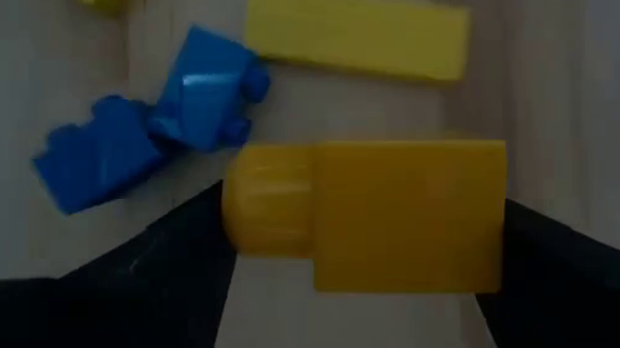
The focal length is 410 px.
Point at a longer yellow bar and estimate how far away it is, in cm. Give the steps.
Position in the image: (357, 31)
Endpoints: (248, 18), (467, 47)
Size in the image = sqrt((467 - 248)**2 + (47 - 18)**2) = 221 px
Real size ~ 7.3 cm
Depth = focal length * real size / size in the image = 410 * 7.3 / 221 = 13.5 cm
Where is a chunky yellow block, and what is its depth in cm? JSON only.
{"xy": [369, 213], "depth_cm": 8.1}
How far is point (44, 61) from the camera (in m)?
0.15
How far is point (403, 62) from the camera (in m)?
0.13
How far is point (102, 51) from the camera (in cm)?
14.8
